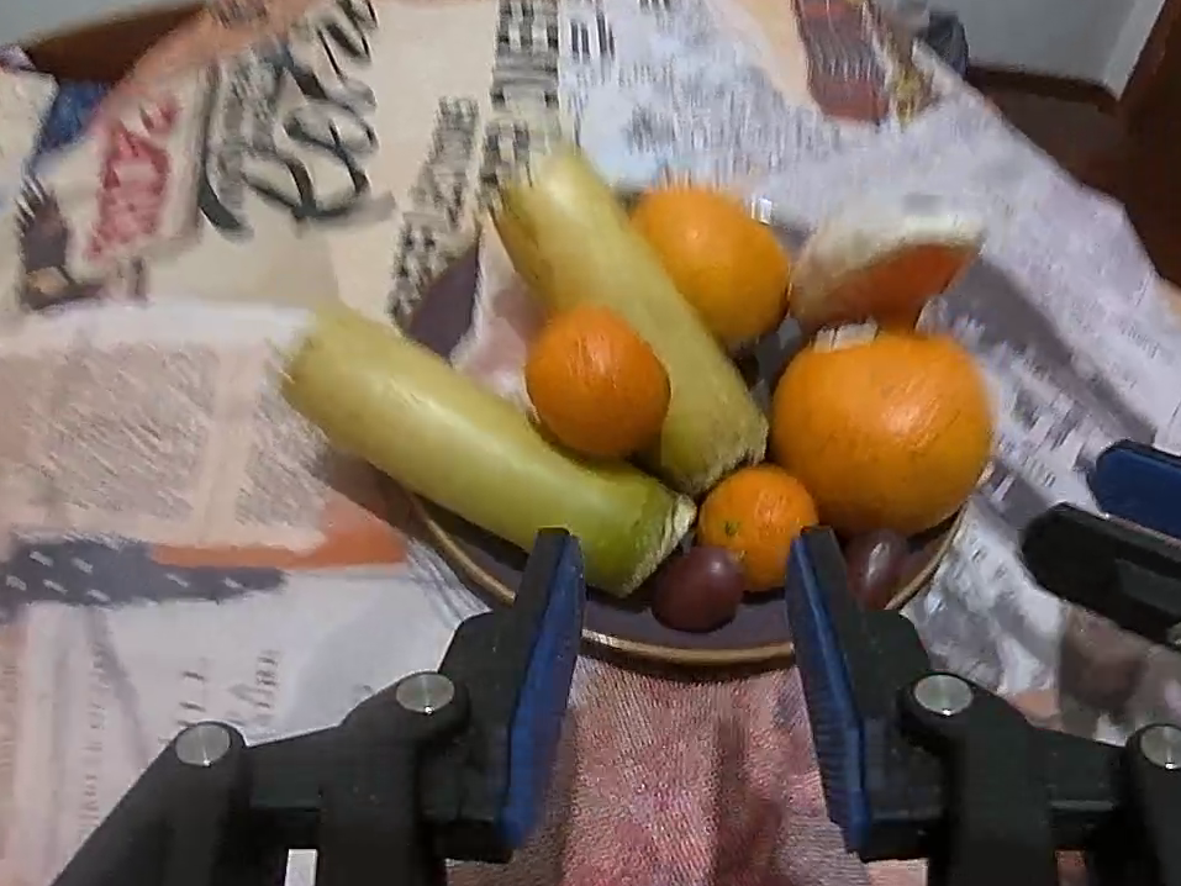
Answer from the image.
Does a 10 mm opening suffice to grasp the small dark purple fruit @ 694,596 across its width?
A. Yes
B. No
B

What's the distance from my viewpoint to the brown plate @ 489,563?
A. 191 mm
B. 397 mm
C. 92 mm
A

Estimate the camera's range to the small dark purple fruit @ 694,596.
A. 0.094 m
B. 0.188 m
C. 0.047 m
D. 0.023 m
B

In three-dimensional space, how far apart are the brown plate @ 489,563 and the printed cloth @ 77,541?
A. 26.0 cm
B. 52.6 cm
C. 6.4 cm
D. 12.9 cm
D

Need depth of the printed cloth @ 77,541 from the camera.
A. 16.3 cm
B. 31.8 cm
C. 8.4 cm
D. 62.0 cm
A

